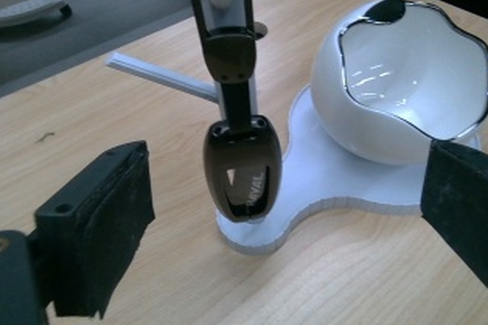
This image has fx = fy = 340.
(1) Set the gripper width for the white bowl at (401, 69): how wide is it? No need to be exact.
Solution: 0.12 metres.
